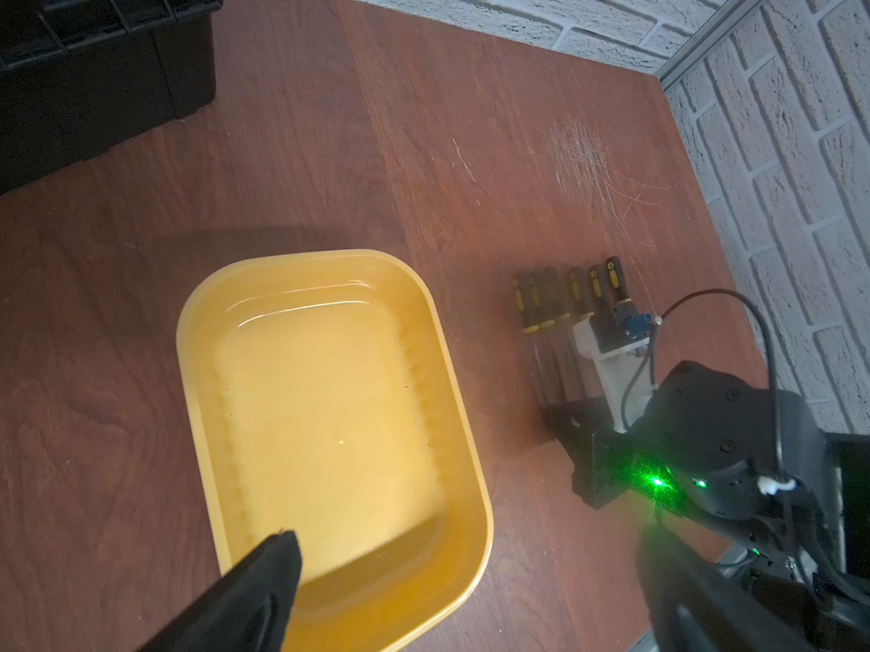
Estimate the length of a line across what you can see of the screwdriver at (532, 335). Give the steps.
True span ≈ 14.4 cm
Opposite edges: (518, 272), (549, 403)
Apparent span = √((549 - 518)² + (403 - 272)²) = 135 px
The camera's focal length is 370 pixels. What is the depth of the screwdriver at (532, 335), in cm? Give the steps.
Depth = focal length · true span / apparent span = 370 · 14.4 / 135 = 39.5 cm
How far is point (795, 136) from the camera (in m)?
0.60
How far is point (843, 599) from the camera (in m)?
0.18
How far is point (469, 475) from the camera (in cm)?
28.7
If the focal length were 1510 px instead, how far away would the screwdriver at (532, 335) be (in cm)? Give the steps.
Depth = focal length · true span / apparent span = 1510 · 14.4 / 135 = 161.1 cm
